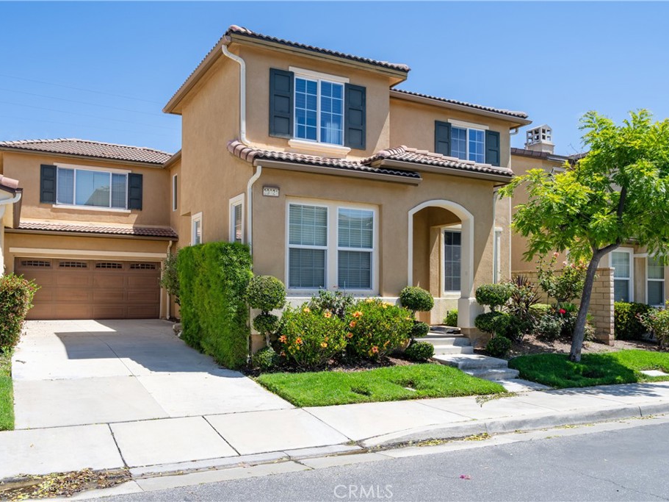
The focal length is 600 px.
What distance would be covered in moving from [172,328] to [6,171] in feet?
25.8

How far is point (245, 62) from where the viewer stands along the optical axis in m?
12.8

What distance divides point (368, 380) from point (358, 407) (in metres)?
1.29

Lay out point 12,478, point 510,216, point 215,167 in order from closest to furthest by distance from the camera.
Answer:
point 12,478, point 215,167, point 510,216

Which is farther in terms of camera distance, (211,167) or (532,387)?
(211,167)

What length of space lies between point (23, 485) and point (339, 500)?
3.00 meters

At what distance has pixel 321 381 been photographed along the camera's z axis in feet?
33.1

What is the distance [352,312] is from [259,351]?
1.94m

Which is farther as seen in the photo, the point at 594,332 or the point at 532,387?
the point at 594,332

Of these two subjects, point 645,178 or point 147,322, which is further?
point 147,322

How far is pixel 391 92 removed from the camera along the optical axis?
15.5 m

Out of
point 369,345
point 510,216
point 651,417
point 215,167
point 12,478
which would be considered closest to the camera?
point 12,478

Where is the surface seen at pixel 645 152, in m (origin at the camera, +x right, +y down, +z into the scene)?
(5.93, -1.88, 11.48)

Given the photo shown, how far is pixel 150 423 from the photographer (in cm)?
786

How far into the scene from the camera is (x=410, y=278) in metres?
13.3

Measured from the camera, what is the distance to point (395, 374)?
426 inches

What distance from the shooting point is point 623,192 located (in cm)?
1183

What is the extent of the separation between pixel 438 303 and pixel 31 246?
42.5 ft

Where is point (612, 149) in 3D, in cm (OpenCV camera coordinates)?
(544, -198, 1176)

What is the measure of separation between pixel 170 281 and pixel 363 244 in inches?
278

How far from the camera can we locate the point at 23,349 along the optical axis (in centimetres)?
1268

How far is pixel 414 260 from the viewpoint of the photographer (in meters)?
16.0

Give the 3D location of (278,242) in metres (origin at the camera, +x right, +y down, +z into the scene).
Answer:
(-1.10, -0.16, 11.83)
